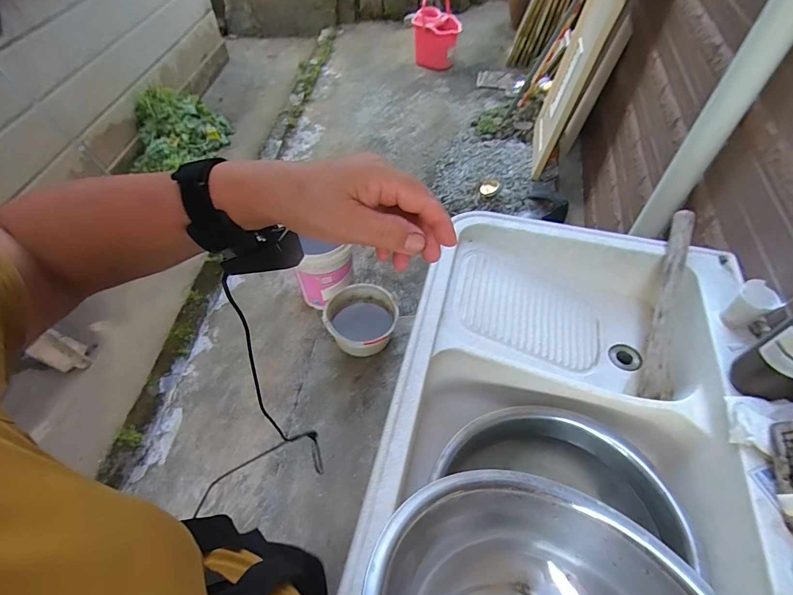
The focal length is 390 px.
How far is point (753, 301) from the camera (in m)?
0.66
